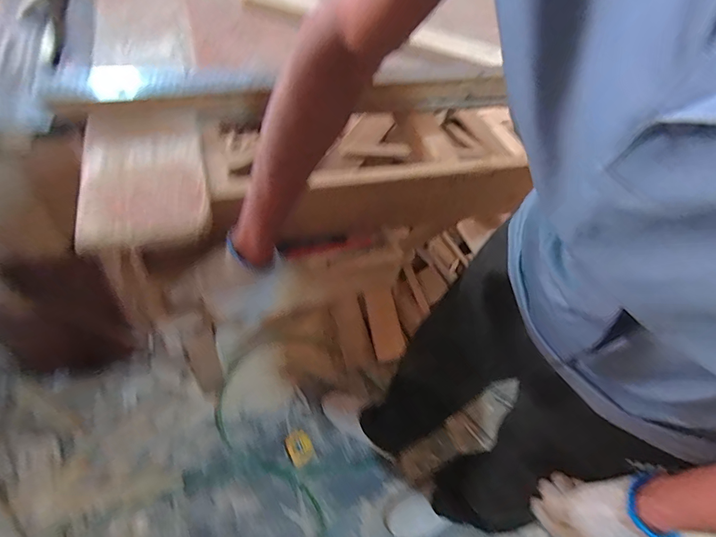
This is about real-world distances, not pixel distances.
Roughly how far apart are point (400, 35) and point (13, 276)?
2.444 feet

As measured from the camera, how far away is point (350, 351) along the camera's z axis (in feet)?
3.814

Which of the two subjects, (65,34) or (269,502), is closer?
(65,34)

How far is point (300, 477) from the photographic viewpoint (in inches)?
39.54

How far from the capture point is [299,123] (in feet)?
1.302

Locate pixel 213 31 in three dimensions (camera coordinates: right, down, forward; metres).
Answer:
(-0.282, -0.464, 0.771)

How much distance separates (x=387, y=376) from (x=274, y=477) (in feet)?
1.293

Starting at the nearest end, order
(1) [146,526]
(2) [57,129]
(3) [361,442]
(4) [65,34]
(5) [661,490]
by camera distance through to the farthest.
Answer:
(5) [661,490] < (2) [57,129] < (4) [65,34] < (1) [146,526] < (3) [361,442]

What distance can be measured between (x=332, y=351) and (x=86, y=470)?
642mm

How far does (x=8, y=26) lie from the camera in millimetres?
586

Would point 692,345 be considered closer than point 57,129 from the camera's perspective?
Yes

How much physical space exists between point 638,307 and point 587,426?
0.267m

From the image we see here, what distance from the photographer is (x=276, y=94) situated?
0.385 meters

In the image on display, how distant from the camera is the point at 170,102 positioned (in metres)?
0.563

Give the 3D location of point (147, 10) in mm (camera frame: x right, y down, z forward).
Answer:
(-392, -481, 736)

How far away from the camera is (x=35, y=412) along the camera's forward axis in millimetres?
912

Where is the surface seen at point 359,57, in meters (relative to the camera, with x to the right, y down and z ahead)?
(0.002, -0.188, 0.352)

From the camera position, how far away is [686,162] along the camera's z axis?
0.600ft

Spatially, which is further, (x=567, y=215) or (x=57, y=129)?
(x=57, y=129)

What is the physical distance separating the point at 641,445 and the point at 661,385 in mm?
140

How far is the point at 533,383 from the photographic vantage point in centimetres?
53.8

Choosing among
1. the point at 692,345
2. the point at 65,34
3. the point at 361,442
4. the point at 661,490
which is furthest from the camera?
the point at 361,442

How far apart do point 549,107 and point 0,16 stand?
782 millimetres
